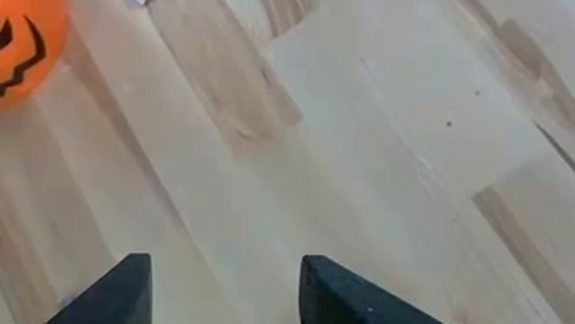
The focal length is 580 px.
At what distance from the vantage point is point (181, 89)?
335 mm

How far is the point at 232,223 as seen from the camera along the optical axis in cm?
31.3

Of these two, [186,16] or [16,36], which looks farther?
[186,16]

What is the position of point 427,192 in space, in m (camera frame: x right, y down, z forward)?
(0.067, 0.015, 0.300)

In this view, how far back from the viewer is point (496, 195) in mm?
294

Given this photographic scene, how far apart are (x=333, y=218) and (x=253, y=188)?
0.045 meters

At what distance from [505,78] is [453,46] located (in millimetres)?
29

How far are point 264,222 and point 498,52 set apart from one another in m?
0.143

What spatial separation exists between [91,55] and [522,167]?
24.9 centimetres

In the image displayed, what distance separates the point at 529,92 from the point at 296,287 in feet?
0.482

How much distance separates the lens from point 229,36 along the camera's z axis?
0.336 metres

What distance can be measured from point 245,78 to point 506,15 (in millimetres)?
135

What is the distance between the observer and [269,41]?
0.331 meters

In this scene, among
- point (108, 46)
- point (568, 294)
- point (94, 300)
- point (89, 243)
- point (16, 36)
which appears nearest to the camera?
point (94, 300)

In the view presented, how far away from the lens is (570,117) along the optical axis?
0.969 feet

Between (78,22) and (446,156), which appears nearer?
(446,156)

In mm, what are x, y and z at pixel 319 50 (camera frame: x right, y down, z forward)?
(16, -60, 324)

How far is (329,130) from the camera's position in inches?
12.38

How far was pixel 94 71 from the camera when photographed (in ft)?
1.142

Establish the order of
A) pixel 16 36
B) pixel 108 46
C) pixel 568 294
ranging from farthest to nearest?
pixel 108 46
pixel 16 36
pixel 568 294

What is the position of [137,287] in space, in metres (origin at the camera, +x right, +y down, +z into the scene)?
(-0.023, 0.019, 0.086)

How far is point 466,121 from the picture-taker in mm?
303

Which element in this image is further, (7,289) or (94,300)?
(7,289)
